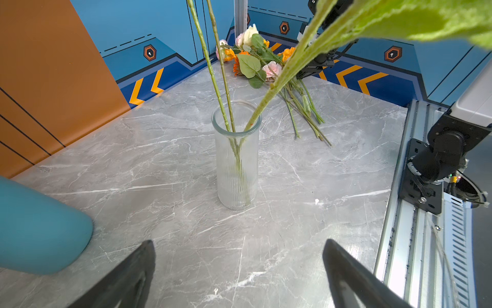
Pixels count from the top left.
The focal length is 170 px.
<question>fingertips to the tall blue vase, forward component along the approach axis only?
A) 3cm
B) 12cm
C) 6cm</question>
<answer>B) 12cm</answer>
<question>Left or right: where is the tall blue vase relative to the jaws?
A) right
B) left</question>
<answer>B) left</answer>
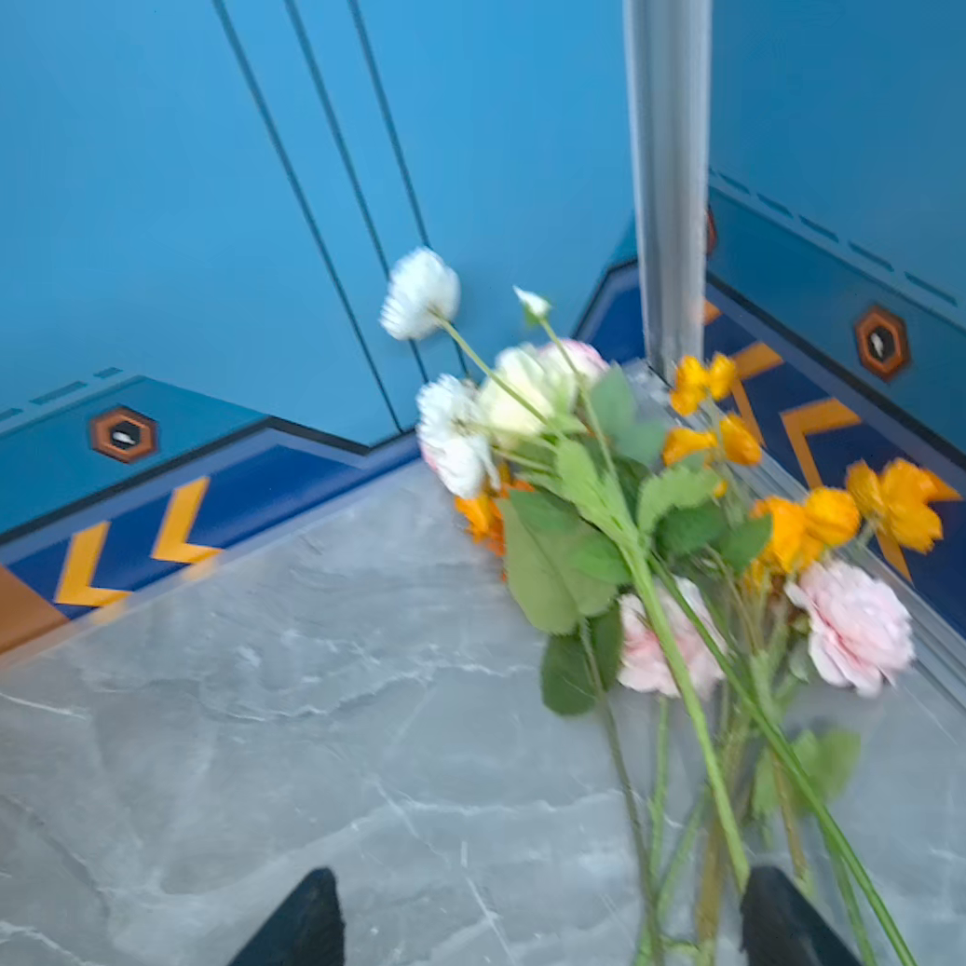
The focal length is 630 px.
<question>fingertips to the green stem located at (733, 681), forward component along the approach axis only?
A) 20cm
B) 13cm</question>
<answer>A) 20cm</answer>
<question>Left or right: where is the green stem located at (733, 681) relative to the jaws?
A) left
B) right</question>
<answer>B) right</answer>
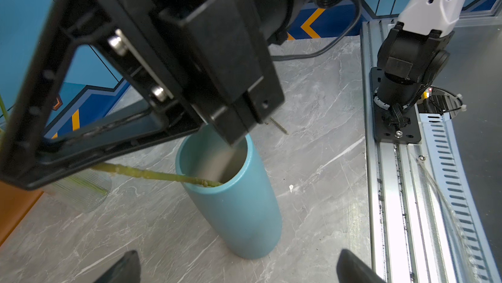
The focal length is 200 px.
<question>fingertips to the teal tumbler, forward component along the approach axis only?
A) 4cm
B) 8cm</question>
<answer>B) 8cm</answer>
